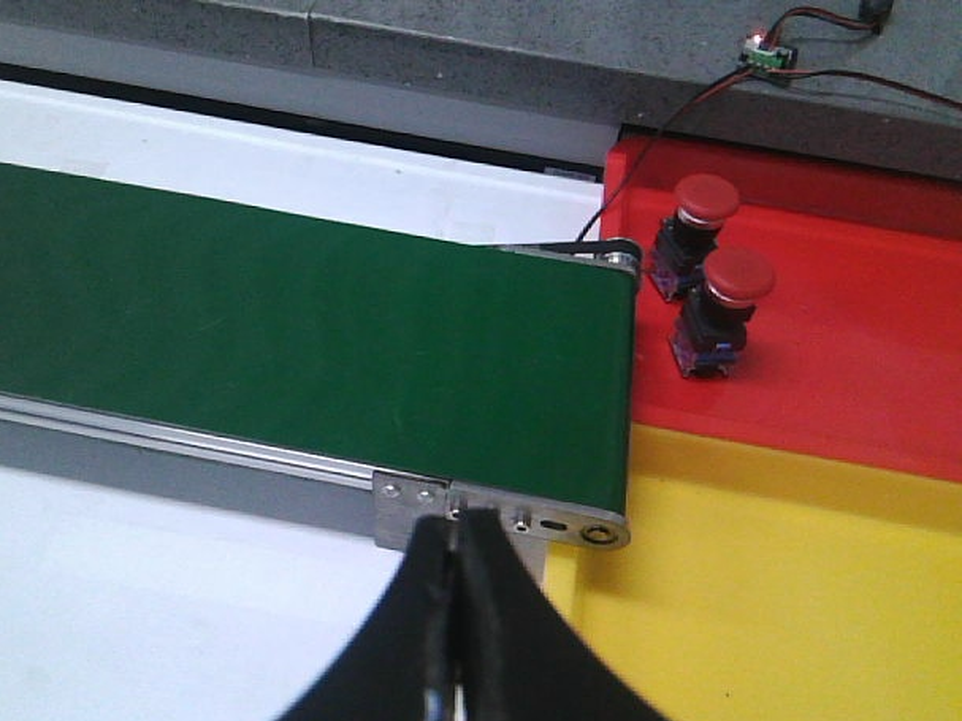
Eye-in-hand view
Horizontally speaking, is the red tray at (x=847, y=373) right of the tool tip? Yes.
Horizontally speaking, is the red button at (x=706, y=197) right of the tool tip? Yes.
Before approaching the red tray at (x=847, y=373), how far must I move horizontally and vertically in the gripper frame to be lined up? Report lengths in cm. 23.7cm right, 10.3cm down.
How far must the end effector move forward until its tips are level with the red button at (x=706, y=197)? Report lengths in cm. 36.5cm.
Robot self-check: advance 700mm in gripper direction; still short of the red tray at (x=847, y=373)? No.
